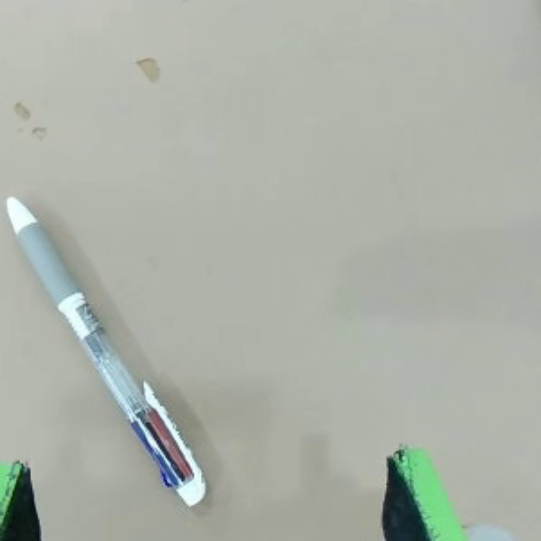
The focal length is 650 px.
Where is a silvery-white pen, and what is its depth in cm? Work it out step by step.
Pixel: (101, 356)
Edges: (14, 199), (199, 502)
Apparent size = √((199 − 14)² + (502 − 199)²) = 355 px
Physical size ≈ 13.9 cm
Distance = focal length × physical size / apparent size = 650 × 13.9 / 355 = 25.5 cm
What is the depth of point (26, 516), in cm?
13.0
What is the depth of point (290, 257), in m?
0.24
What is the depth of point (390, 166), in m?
0.24
